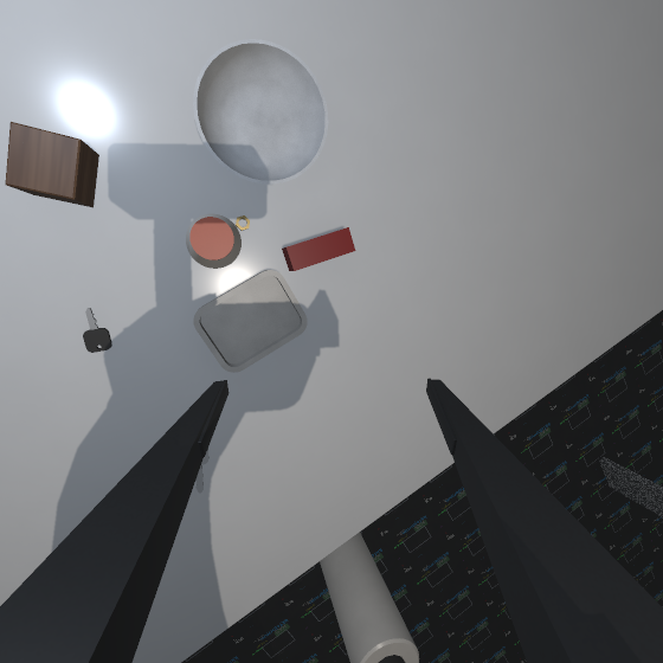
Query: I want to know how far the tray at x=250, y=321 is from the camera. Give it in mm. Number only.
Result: 396
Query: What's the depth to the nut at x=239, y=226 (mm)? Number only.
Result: 374
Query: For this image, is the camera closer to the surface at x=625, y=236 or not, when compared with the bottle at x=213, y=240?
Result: No.
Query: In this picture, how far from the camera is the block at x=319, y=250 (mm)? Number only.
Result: 372
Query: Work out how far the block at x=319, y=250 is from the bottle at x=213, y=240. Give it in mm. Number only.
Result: 125
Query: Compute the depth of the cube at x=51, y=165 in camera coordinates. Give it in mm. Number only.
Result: 294
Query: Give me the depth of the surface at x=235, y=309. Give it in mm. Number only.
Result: 390
